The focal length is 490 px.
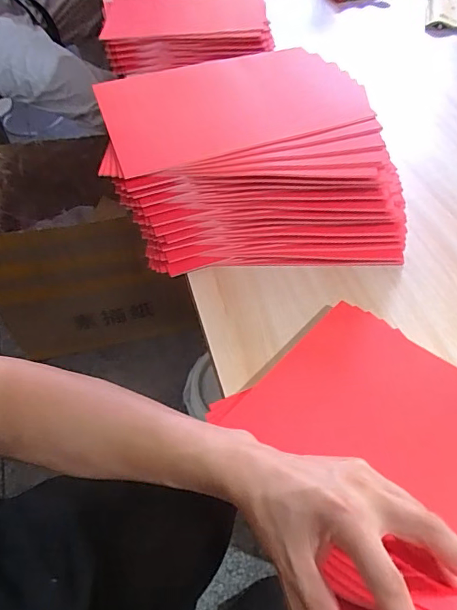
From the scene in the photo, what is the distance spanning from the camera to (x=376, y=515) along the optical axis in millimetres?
309

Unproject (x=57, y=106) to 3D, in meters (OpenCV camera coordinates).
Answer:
(-0.438, -0.509, 1.248)

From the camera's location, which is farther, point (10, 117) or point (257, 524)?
point (10, 117)

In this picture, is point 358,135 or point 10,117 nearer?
point 358,135

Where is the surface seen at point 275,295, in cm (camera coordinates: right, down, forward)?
(5.1, -1.0, 53.4)

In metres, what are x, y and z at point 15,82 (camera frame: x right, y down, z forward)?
(-0.530, -0.553, 1.210)

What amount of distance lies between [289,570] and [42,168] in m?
1.363

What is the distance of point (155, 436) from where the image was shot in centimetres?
36.9

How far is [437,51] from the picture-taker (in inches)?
35.74

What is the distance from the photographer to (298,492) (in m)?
0.323

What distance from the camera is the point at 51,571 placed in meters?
0.474

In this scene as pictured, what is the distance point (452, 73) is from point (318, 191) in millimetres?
518

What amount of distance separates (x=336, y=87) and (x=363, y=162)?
189 millimetres

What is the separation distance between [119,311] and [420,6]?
1.017 m

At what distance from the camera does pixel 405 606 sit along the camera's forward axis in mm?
272

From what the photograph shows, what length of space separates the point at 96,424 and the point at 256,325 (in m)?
0.202

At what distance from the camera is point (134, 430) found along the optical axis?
14.58 inches

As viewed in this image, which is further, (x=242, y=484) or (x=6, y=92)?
(x=6, y=92)

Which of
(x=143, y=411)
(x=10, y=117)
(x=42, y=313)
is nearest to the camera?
(x=143, y=411)

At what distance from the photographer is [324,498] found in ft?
1.022

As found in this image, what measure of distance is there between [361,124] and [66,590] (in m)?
0.573

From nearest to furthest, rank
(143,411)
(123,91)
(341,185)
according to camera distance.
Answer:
(143,411)
(341,185)
(123,91)

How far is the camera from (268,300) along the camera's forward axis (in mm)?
530
